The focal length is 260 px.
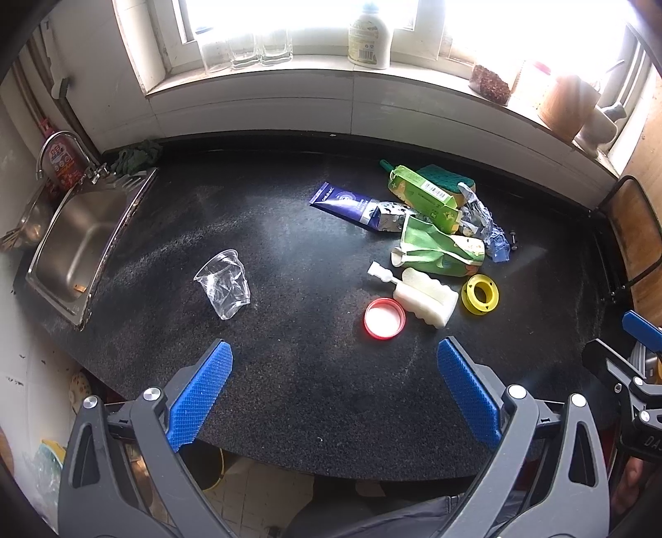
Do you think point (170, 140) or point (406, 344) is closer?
point (406, 344)

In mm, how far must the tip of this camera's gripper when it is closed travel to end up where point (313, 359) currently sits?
181

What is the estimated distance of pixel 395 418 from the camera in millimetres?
260

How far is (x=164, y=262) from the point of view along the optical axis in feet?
1.150

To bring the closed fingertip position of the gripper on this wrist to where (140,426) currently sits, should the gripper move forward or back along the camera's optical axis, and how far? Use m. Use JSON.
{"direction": "back", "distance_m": 0.082}

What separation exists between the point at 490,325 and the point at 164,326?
0.472 m

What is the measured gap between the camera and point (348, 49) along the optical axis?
0.312m

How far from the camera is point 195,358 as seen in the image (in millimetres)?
288

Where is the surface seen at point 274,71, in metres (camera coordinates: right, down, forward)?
(-0.096, -0.327, 0.321)

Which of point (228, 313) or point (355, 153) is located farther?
point (355, 153)

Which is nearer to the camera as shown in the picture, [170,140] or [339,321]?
[339,321]

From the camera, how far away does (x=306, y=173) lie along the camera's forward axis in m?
0.432

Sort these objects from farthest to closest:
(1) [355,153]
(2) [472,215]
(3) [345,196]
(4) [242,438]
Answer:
(1) [355,153]
(3) [345,196]
(2) [472,215]
(4) [242,438]

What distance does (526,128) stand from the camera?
0.301 metres

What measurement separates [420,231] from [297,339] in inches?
8.33

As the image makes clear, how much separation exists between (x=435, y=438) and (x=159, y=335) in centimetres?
40.0

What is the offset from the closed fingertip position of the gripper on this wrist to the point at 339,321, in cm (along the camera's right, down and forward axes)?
(0.9, 3.2, 18.4)

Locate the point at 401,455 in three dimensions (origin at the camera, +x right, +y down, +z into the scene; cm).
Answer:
(8.4, 22.5, 23.7)

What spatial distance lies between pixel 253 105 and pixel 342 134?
17.9cm

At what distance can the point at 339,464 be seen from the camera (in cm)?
23.4

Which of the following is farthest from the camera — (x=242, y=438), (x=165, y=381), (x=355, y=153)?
(x=355, y=153)

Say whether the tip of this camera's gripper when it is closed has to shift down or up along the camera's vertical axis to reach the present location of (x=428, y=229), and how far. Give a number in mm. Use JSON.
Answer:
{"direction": "up", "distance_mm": 88}

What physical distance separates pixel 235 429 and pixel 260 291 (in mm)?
188

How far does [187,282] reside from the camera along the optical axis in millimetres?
336

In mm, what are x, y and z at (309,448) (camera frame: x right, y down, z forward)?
(-27, 212, 243)

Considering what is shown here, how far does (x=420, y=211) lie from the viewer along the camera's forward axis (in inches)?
14.03

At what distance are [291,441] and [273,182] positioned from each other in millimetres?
402
